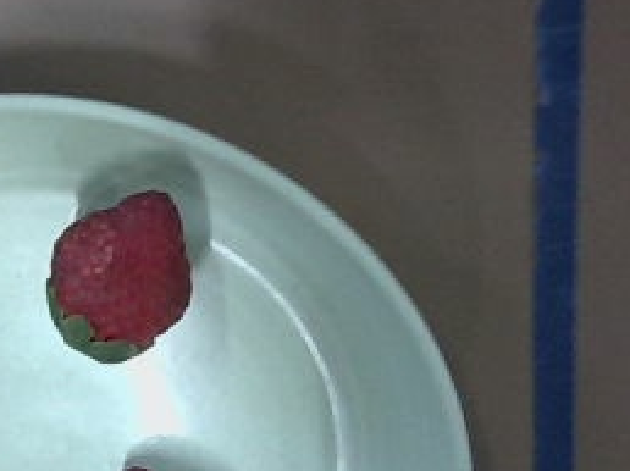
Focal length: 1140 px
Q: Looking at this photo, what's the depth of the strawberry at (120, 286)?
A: 238 mm
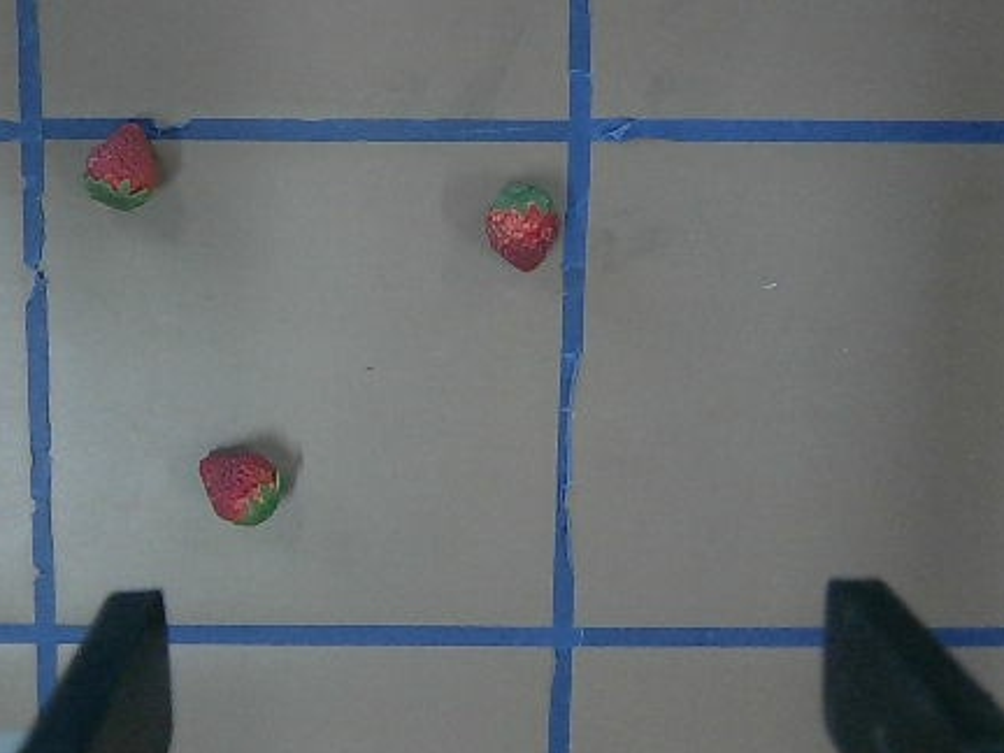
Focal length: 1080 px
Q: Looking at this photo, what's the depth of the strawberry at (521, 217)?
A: 453 mm
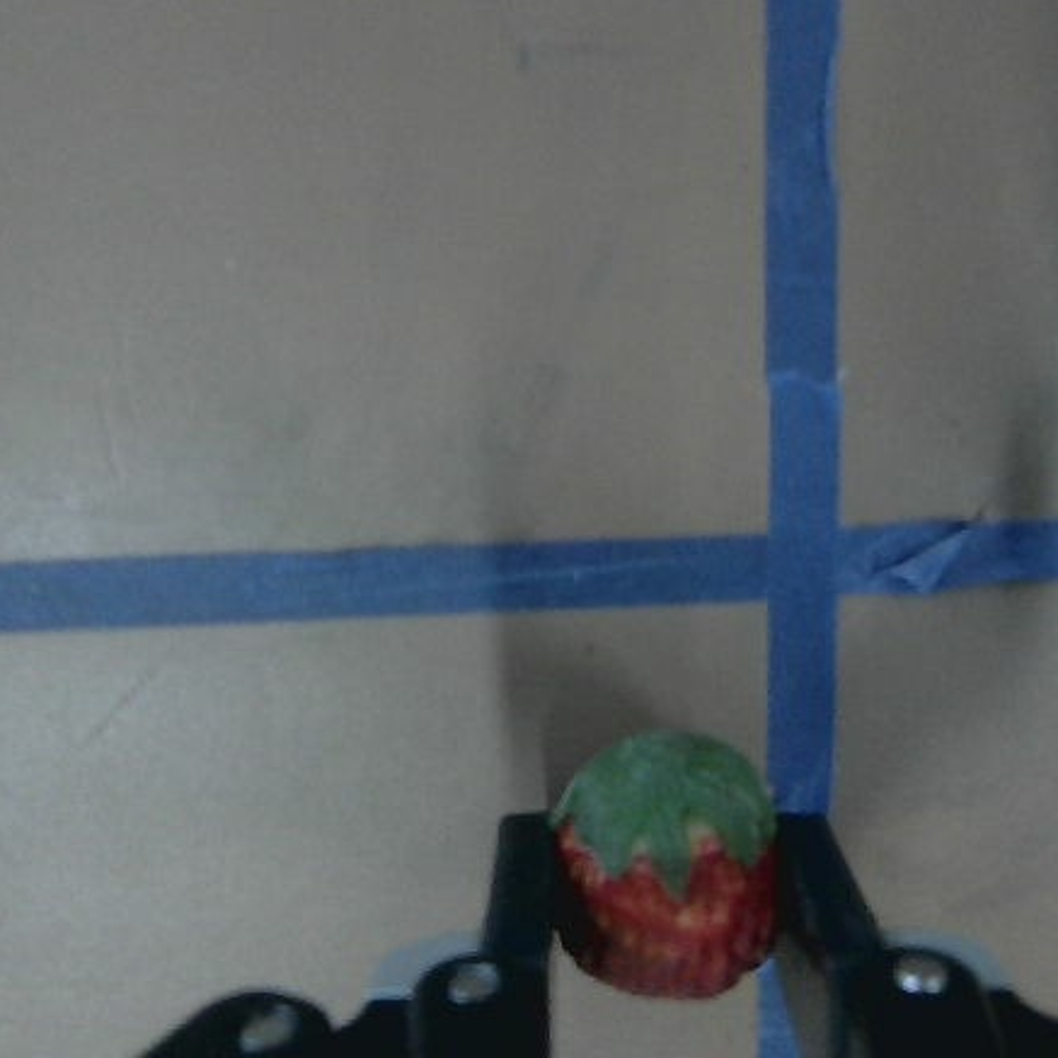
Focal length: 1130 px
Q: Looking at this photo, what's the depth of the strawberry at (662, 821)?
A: 132 mm
